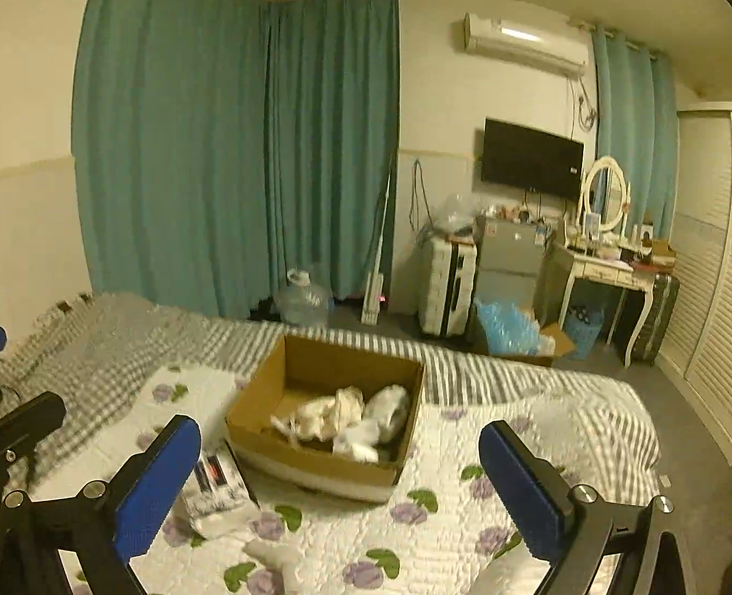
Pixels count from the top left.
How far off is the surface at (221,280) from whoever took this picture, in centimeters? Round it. 181 centimeters
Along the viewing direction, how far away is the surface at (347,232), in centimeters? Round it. 232 centimeters
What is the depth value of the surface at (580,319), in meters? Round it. 1.84 meters
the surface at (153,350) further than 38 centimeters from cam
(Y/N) Y
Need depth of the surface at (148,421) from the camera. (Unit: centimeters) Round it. 45 centimeters
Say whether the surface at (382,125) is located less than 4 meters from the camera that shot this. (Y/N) Y
